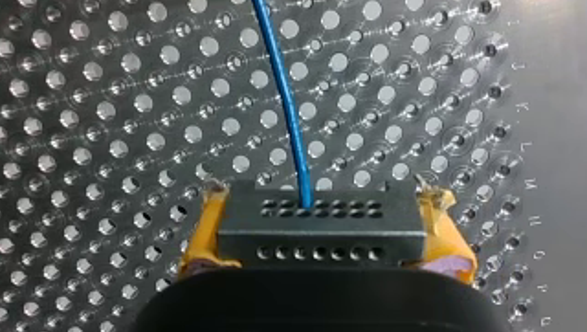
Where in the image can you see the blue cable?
[287,88]

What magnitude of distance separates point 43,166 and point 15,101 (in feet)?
0.116

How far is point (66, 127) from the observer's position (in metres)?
0.295

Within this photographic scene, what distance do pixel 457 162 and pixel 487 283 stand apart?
0.257 ft

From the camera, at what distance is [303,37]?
11.50 inches

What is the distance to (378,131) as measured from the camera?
303 mm

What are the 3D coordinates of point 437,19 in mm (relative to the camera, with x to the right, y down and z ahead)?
(74, -75, 283)

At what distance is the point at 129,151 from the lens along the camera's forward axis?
29.7 cm

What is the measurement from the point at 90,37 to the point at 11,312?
167 millimetres

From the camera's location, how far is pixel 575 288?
12.54 inches

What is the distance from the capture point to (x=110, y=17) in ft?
0.915

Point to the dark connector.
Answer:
(318,221)

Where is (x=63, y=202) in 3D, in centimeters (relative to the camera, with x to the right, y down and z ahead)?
(-12.5, 2.0, 30.8)

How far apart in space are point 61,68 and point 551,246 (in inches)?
11.15

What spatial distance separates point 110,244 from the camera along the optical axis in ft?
1.021

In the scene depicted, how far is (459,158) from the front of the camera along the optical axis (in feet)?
0.993
